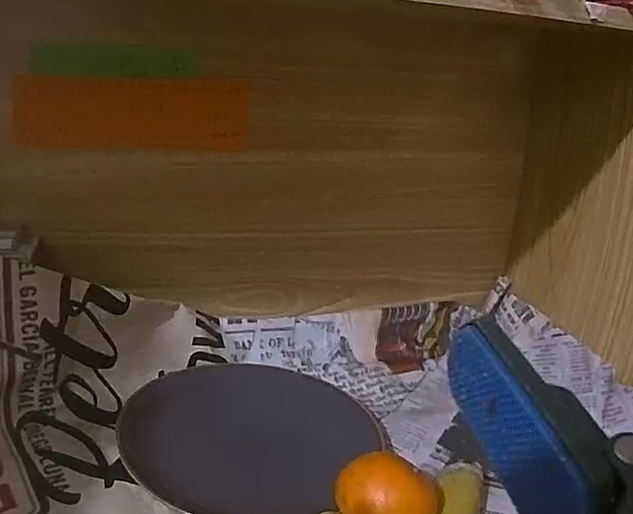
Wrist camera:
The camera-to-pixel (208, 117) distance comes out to 19 inches.
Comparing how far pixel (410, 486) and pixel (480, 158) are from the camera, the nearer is pixel (410, 486).
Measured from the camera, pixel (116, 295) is 18 inches away.
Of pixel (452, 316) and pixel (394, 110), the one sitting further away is pixel (452, 316).
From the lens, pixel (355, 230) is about 23 inches away.
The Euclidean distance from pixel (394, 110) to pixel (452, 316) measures 10 inches.
